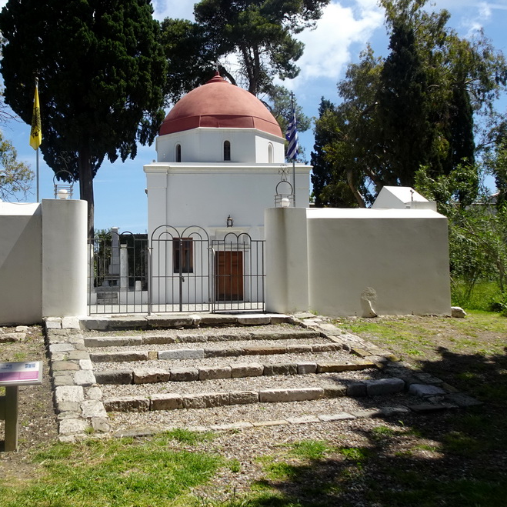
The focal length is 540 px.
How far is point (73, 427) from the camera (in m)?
4.863
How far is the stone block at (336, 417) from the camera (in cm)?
536.9
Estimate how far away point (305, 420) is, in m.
5.254
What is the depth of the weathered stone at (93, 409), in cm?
528.7
